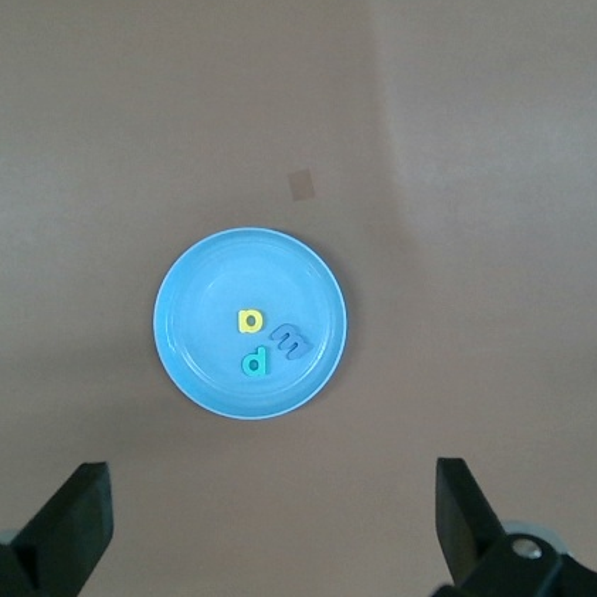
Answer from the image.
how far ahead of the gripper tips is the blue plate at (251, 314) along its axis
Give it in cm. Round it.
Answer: about 42 cm
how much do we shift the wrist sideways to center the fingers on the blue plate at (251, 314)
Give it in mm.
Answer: 53 mm to the left
